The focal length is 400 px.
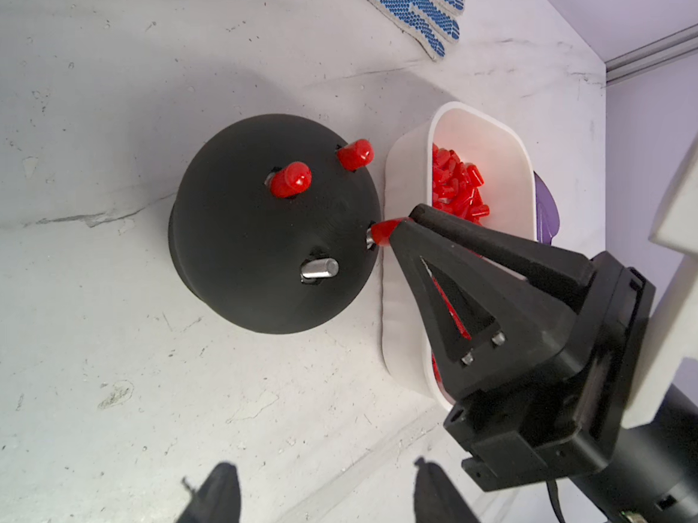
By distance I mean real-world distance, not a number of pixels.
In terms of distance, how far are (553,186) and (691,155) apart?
52.1 cm

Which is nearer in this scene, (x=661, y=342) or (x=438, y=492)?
(x=438, y=492)

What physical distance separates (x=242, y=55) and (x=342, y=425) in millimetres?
281

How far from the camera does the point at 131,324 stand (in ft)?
0.79

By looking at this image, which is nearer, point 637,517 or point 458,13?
point 637,517

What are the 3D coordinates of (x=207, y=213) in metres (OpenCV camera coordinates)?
(-0.067, -0.021, 0.188)

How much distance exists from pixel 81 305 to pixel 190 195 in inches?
3.81

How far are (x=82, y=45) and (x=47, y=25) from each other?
18 millimetres

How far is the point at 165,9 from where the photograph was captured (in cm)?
26.3

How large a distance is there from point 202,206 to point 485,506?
0.43 meters

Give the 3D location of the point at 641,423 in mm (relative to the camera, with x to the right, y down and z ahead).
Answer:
(102, 53, 146)

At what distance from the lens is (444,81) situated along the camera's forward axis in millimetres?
445

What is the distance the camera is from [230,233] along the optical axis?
183mm

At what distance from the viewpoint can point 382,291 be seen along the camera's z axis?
363 mm

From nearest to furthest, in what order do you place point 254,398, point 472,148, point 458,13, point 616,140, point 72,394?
point 72,394 < point 254,398 < point 472,148 < point 458,13 < point 616,140

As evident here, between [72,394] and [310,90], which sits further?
[310,90]

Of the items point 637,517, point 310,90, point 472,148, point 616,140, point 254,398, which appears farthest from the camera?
point 616,140

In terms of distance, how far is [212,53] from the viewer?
0.28 m

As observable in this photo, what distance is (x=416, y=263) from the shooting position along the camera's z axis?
0.19 m

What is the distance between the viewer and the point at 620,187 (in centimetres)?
73.4

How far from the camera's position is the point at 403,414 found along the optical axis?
0.38 m

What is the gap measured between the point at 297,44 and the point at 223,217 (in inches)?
8.09

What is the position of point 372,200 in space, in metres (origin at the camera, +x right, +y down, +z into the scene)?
(0.012, -0.030, 0.216)
